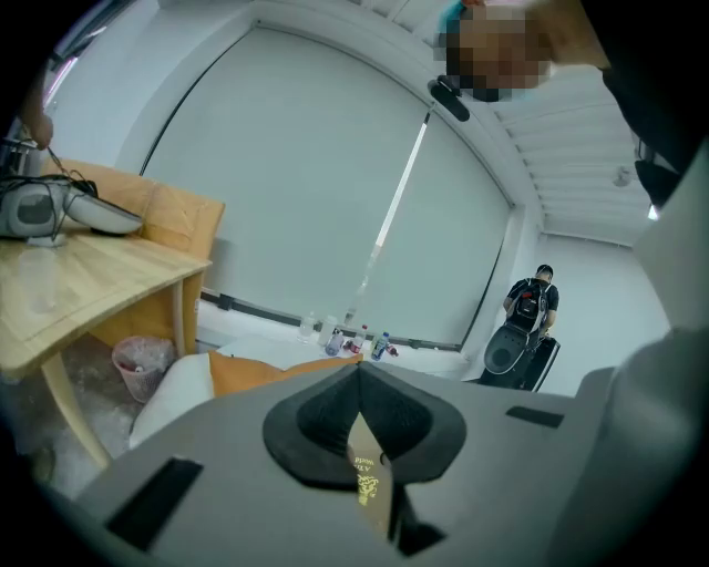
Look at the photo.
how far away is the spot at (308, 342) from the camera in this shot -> 39.7 inches
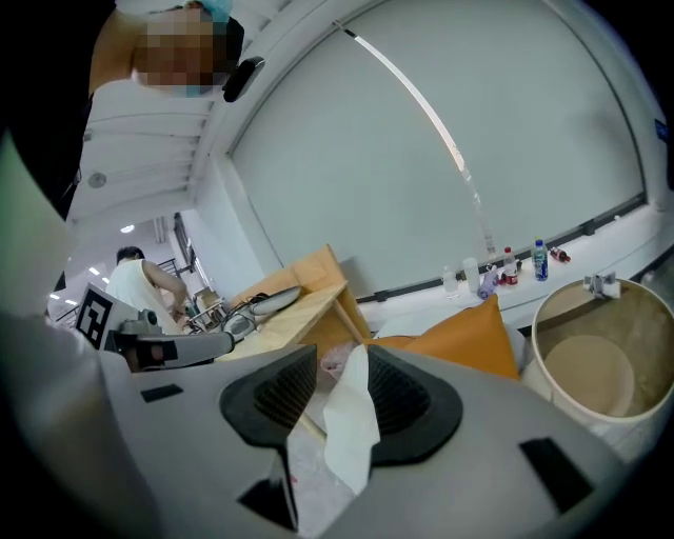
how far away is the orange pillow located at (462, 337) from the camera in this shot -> 15.2 inches
